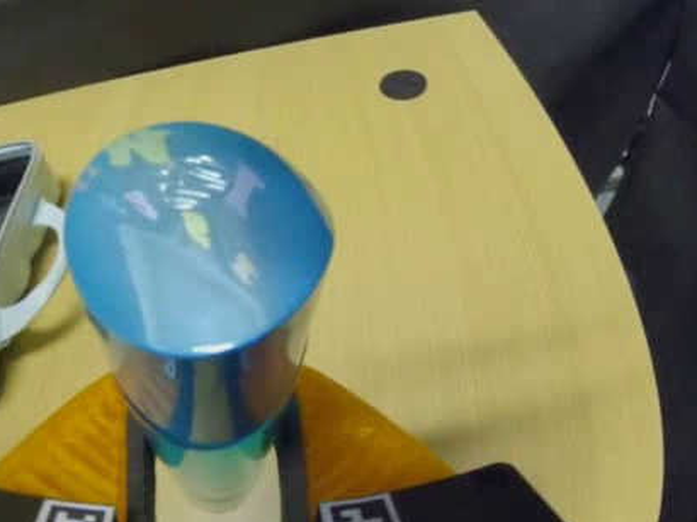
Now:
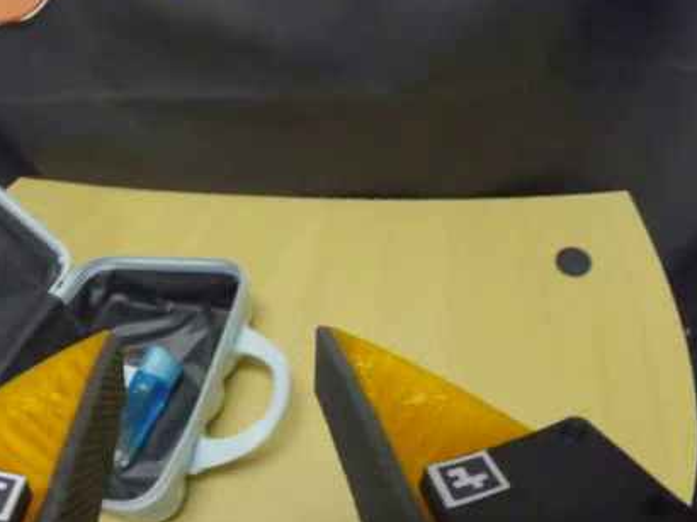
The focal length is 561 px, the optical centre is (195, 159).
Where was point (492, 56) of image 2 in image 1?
out of view
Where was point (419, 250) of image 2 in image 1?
[226, 87]
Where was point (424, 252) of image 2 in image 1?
[231, 87]
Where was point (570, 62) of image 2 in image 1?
out of view
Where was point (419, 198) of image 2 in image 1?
[228, 44]
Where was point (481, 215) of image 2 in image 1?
[289, 44]
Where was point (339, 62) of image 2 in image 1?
out of view
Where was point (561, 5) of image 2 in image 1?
out of view
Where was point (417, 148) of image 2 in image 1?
out of view
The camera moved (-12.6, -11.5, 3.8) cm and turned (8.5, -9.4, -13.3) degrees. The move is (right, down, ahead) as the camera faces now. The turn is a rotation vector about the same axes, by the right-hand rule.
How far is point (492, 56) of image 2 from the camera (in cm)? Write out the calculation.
Match in image 1: out of view, so can't triangulate
Depth by eye ≈ 67.6 cm
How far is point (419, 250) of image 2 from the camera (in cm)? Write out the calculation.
Match in image 1: (226, 87)
Lens distortion: too large to triangulate
Depth by eye ≈ 71.7 cm
